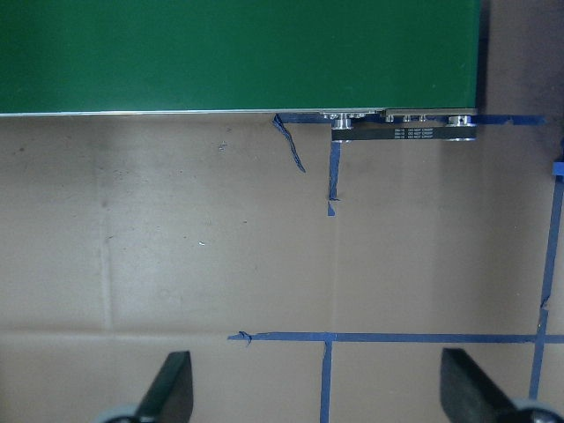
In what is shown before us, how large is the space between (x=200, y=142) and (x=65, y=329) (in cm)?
26.4

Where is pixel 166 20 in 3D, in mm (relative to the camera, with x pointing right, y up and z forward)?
(-99, 161, 345)

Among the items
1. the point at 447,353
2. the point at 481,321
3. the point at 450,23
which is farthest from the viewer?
the point at 481,321

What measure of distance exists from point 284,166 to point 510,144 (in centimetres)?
23.7

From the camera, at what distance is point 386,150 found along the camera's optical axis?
0.429 m

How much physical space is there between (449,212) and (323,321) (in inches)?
7.15

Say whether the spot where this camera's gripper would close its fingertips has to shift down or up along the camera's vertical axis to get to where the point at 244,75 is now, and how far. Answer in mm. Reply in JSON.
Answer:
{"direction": "up", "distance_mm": 174}

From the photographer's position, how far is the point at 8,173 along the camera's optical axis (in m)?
0.436

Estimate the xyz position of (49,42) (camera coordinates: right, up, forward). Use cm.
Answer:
(-20.0, 14.4, 34.8)

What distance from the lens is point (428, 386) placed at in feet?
1.549

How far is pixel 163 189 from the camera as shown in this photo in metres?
0.438

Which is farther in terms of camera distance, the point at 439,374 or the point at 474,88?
the point at 439,374

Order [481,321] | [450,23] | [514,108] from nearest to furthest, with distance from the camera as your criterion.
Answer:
[450,23] → [514,108] → [481,321]

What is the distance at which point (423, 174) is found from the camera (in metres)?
0.433

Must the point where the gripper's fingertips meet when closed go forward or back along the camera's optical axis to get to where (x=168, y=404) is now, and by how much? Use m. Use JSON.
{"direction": "back", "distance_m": 0.043}

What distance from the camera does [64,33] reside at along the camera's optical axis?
1.139ft

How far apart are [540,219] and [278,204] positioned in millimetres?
282

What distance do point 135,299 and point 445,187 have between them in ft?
1.182

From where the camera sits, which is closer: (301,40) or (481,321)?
(301,40)

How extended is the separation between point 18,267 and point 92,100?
22.7 cm

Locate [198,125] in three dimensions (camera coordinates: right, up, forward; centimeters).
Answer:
(-8.8, 8.9, 42.6)

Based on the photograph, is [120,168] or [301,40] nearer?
[301,40]

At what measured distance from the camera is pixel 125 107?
0.354 m

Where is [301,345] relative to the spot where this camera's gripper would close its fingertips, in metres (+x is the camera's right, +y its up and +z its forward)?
(0.009, -0.094, 0.305)

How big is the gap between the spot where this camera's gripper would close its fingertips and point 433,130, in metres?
0.265

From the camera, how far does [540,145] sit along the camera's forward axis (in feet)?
1.398

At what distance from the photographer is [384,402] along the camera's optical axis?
1.561ft
